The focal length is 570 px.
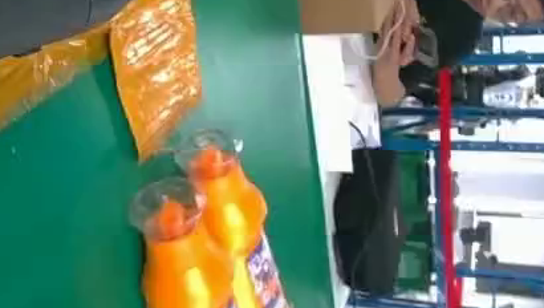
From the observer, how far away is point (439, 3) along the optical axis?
136.2 centimetres

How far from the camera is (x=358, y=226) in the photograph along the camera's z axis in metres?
1.05

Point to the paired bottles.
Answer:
(216, 307)

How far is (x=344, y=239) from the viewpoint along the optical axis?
106.6cm

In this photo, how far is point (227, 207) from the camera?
0.51 m
